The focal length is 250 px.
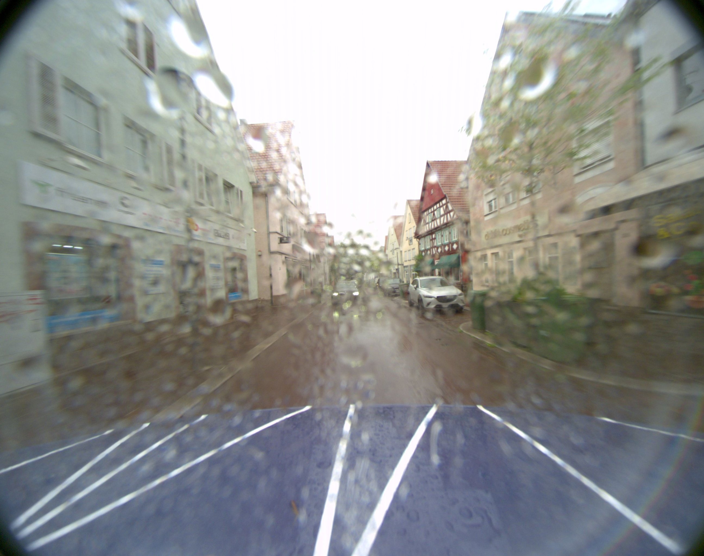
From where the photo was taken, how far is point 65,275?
4.83 meters

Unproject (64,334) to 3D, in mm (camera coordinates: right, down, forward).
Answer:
(-5353, 1000, 4578)

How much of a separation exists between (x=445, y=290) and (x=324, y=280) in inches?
933

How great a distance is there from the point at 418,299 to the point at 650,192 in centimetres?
715

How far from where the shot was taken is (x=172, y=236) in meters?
6.93

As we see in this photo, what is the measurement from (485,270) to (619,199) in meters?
10.1

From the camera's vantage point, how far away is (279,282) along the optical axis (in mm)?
15312

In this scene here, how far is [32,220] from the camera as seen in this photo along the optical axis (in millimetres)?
4098

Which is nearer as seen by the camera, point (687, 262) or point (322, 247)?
point (687, 262)

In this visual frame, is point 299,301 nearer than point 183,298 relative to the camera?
No

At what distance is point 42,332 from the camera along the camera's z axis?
4035 millimetres

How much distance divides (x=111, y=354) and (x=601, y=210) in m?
10.9

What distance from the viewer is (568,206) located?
29.4ft

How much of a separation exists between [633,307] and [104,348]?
13.3 meters

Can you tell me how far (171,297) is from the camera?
684 centimetres

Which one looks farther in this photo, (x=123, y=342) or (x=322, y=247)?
(x=322, y=247)

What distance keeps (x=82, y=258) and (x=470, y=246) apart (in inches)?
866

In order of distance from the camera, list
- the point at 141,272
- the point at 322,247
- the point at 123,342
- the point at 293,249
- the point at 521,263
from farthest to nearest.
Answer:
1. the point at 322,247
2. the point at 293,249
3. the point at 521,263
4. the point at 141,272
5. the point at 123,342

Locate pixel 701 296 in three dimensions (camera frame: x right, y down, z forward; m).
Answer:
(8.25, 0.37, 5.85)

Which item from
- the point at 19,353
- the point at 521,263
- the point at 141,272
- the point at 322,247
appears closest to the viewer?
the point at 19,353

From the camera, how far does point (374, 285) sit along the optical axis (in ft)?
136

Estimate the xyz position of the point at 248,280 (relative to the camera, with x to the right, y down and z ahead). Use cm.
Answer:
(-472, 1, 1107)

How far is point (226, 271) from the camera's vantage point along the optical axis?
10199 millimetres
